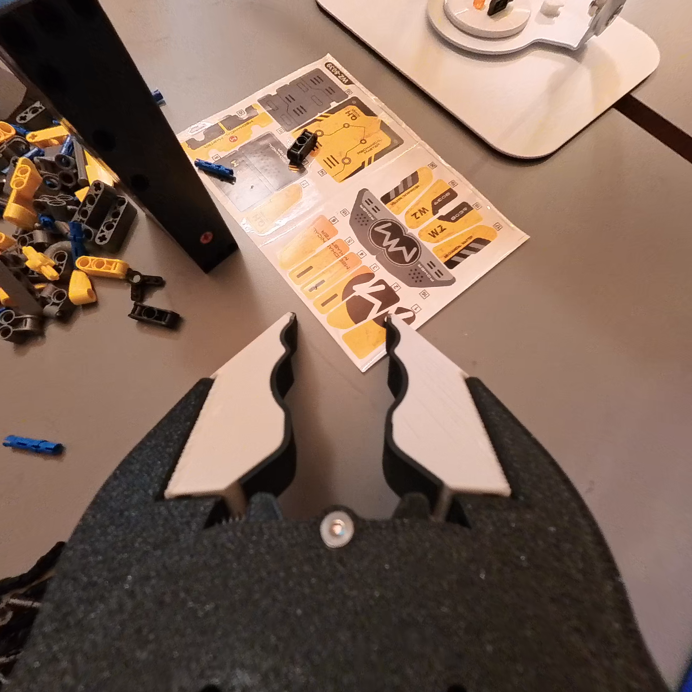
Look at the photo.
Point (x=192, y=483) is how far from the camera in cm?
roughly 6.3 centimetres
Need to know if point (x=678, y=70) is further from the camera than point (x=313, y=160). Answer yes or no.
yes
Please tell me the depth of point (x=263, y=185) as seen from the camera. (Unit: cm)
roughly 17.8 centimetres
Report the depth value at point (x=259, y=571). (Unit: cm)
roughly 4.7 centimetres
How far does point (x=263, y=185) sit from point (x=313, y=160) in cm?
roughly 3.6 centimetres
Distance of point (x=159, y=41) from the lens in cm?
roughly 20.7 centimetres
